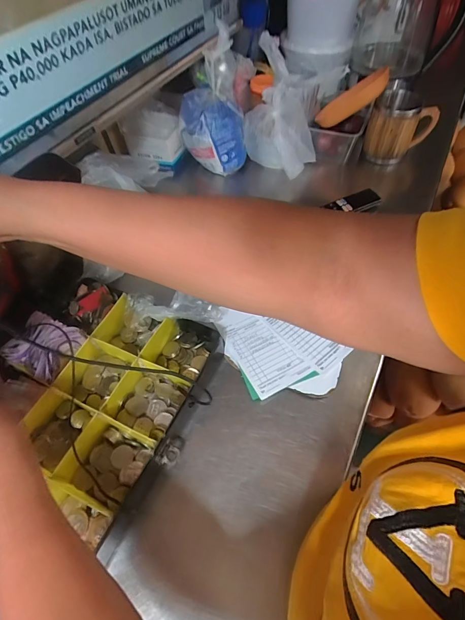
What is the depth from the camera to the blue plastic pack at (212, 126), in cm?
65.7
